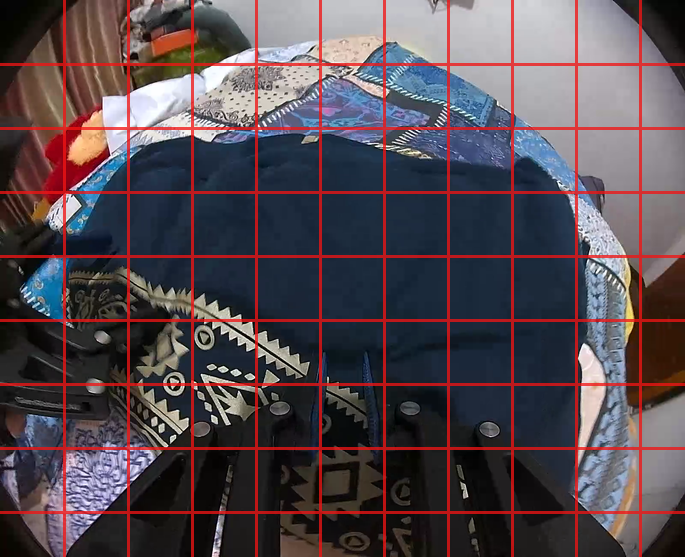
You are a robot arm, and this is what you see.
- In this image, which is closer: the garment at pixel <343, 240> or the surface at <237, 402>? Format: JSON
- {"result": "surface at <237, 402>"}
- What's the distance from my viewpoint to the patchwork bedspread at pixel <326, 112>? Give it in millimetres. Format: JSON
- {"result_mm": 330}
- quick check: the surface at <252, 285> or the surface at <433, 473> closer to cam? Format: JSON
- {"result": "surface at <433, 473>"}
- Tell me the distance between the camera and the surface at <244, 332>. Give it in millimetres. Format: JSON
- {"result_mm": 121}
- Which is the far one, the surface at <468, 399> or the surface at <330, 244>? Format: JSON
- {"result": "surface at <330, 244>"}
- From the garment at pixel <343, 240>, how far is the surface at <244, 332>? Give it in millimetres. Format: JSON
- {"result_mm": 69}
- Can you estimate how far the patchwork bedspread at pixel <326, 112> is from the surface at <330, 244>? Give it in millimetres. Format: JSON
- {"result_mm": 312}
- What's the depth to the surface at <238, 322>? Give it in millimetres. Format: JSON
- {"result_mm": 123}
